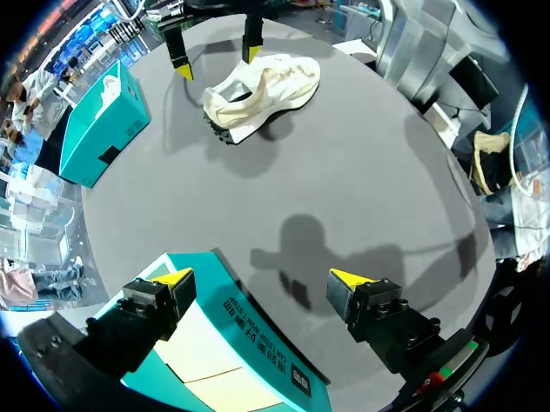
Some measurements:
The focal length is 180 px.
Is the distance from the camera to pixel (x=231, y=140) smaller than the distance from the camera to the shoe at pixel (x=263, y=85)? No
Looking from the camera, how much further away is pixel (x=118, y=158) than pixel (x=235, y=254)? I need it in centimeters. It's 6.7 cm deeper.
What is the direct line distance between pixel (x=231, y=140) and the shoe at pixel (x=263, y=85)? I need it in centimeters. Roughly 12.5 cm.
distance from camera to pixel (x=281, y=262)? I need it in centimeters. Estimated at 29.6 cm.
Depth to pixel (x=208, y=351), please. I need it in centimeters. Looks like 25.7 cm.
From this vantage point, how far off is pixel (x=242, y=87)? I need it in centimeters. It's roughly 30.5 cm from the lens.
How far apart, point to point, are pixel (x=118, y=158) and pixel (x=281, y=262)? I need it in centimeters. About 51.3 cm.
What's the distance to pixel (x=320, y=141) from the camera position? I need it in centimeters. Estimated at 33.7 cm.
